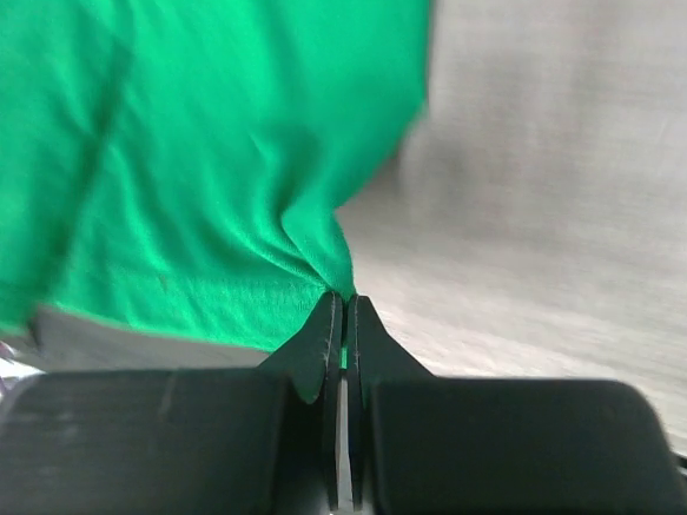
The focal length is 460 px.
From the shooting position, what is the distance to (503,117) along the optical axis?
0.150 meters

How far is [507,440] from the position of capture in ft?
0.105

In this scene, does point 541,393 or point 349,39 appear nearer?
point 541,393

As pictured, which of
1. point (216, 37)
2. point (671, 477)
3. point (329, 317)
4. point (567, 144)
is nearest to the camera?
point (671, 477)

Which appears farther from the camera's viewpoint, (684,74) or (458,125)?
(458,125)

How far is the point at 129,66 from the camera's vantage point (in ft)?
0.703

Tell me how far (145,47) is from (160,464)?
0.717 ft

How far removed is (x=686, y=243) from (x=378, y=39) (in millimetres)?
120

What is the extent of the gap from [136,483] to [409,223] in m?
0.159

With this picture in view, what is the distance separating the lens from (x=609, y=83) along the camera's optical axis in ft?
0.436

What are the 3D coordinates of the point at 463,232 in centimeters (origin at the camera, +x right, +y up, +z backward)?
(4.5, 0.9, -17.3)

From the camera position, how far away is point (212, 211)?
8.38 inches

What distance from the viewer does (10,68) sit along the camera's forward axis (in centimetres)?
24.0

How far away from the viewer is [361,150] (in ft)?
0.565

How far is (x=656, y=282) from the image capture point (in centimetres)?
14.9

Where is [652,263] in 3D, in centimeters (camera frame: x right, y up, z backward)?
(10.1, -0.2, -14.7)

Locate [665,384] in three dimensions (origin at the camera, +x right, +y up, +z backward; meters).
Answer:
(0.116, -0.046, -0.162)

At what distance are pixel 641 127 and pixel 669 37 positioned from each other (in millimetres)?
25

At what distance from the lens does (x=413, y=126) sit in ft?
0.544

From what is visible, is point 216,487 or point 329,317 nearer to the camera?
point 216,487

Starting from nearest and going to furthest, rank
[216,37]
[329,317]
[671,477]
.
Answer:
1. [671,477]
2. [329,317]
3. [216,37]

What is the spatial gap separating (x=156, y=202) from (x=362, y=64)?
12.7 centimetres

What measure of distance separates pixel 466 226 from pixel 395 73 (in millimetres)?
61
